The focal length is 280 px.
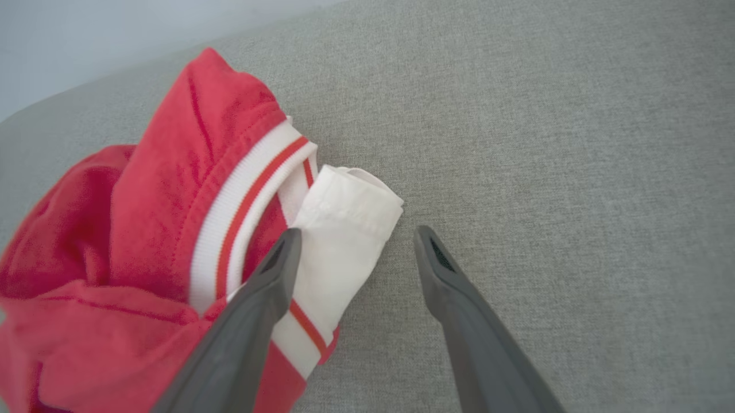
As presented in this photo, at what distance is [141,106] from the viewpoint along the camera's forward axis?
0.271 meters

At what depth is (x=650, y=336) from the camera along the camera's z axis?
10.8 centimetres

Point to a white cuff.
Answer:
(344, 230)

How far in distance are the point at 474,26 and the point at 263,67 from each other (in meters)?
0.165

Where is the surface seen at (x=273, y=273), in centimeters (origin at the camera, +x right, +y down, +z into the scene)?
(-2.8, 1.3, 8.4)

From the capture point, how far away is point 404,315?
138mm

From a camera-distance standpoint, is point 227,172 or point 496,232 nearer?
point 227,172

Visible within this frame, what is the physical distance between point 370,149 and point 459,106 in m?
0.057

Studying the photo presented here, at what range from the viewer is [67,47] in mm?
414

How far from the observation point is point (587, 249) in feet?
0.403

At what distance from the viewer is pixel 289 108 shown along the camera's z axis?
20.3 centimetres

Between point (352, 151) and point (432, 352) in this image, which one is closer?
point (432, 352)

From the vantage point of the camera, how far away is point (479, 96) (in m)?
0.160

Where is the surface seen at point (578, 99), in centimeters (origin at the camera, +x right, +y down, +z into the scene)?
(10.9, -6.7, 14.3)

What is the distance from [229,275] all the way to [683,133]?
0.209 metres

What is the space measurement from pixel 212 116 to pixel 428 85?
0.419 feet

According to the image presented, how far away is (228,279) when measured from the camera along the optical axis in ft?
0.340

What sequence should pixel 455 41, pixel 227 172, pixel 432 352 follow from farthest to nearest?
pixel 455 41 → pixel 432 352 → pixel 227 172
